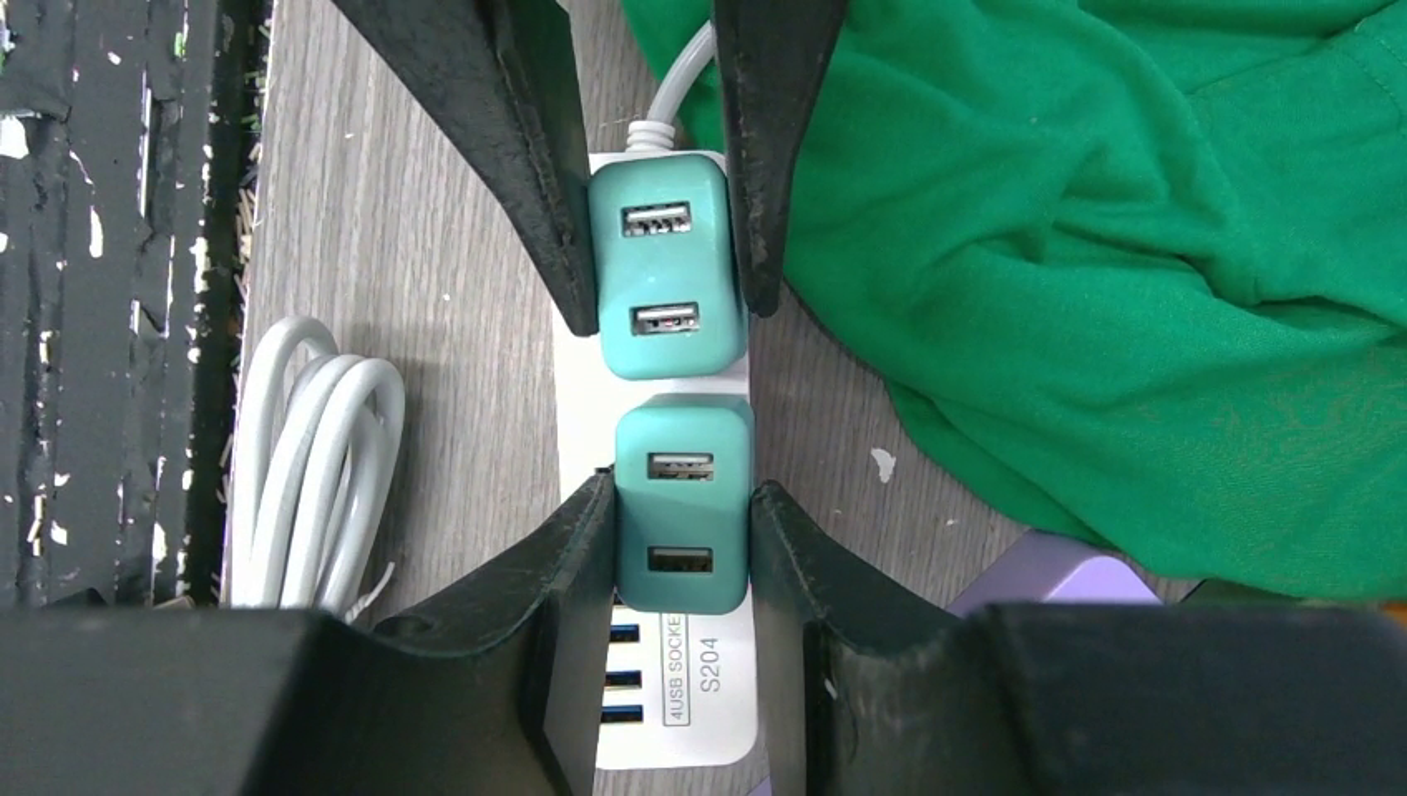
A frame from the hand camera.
Give me the width of the plug @ column 671, row 302, please. Reply in plain English.
Close to 24 mm.
Looking at this picture, how long is the plug @ column 671, row 302? Reply in plain English.
39 mm end to end.
I need the actual distance from the white power strip @ column 691, row 728 to the plug @ column 671, row 302, not the on-screen one. Reply in plain English.
It comes to 115 mm.
